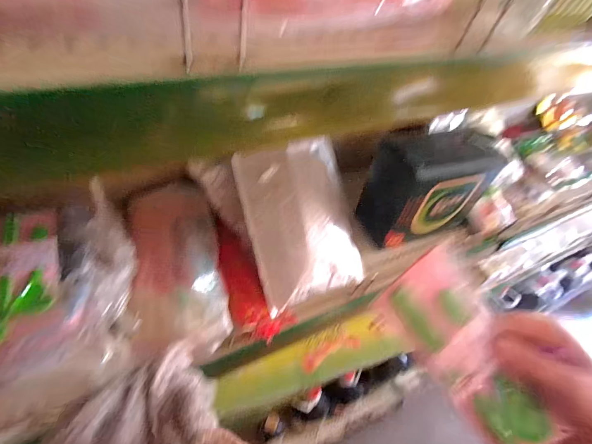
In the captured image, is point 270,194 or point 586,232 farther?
point 586,232

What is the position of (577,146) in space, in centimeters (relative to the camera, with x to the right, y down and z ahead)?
(88.1, -23.5, 94.3)

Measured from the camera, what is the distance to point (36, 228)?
37.5 cm

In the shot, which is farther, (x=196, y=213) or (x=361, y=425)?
(x=361, y=425)

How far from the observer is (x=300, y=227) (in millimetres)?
463

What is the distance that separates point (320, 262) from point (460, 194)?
279 millimetres

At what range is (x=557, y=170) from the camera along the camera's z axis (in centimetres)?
84.0

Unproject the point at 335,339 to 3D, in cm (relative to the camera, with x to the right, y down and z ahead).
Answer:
(7.8, 23.0, 58.9)

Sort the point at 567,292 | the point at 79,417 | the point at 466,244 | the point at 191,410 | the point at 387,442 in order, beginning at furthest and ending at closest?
the point at 567,292 → the point at 387,442 → the point at 466,244 → the point at 191,410 → the point at 79,417

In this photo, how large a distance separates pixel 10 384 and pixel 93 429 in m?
0.179

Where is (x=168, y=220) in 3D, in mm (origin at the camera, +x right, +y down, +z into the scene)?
(-190, -3, 448)

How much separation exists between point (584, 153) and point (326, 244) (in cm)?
93.2

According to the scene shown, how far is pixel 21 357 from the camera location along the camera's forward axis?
31.3cm

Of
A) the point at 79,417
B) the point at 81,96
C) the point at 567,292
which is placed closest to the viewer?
the point at 79,417

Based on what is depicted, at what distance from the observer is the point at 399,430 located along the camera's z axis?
1172 millimetres

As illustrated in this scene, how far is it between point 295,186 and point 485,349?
12.34 inches

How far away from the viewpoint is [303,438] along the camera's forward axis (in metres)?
1.020

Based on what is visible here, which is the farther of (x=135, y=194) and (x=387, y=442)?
(x=387, y=442)

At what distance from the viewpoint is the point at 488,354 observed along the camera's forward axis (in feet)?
0.749

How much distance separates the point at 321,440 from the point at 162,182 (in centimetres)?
105.8

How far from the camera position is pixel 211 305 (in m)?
0.407

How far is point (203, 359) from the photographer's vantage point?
0.357 meters

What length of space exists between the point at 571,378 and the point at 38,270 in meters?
0.512
